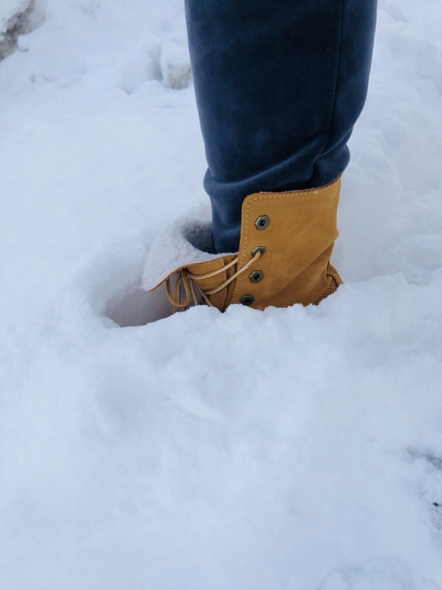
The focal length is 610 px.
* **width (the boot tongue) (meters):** 0.103
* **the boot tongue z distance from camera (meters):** 0.697
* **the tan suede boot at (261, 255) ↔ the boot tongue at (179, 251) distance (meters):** 0.096
